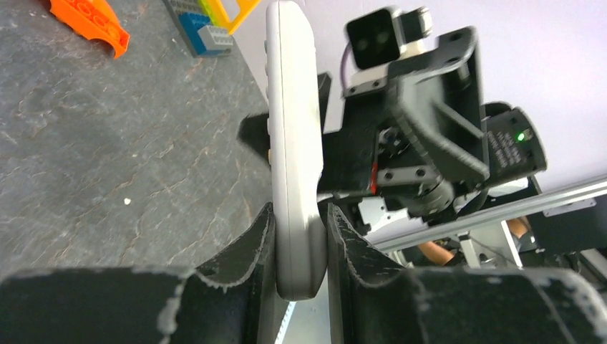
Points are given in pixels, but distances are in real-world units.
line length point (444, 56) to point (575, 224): 94.2 centimetres
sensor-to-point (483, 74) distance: 66.5 centimetres
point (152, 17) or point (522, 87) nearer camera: point (152, 17)
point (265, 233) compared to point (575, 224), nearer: point (265, 233)
